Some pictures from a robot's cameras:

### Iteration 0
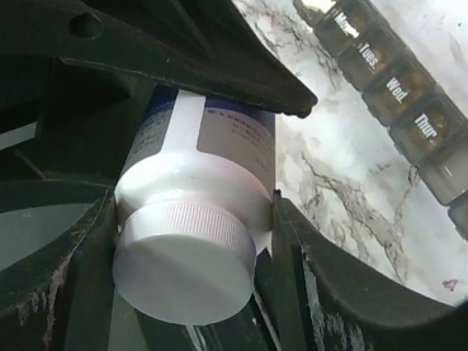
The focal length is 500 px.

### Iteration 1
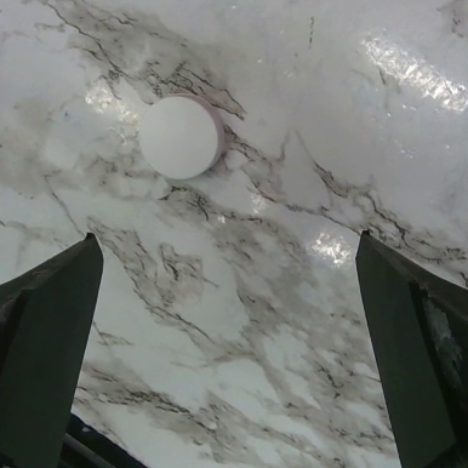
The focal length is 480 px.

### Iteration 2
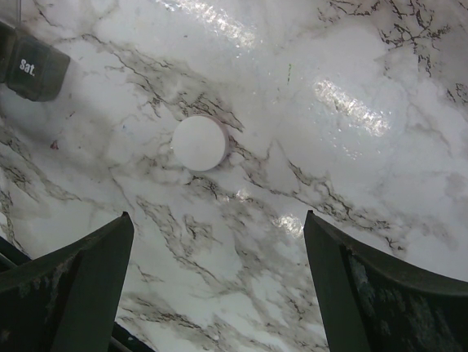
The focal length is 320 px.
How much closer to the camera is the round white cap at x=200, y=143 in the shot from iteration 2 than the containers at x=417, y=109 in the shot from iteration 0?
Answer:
66 millimetres
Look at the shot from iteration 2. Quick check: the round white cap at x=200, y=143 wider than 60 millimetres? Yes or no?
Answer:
No
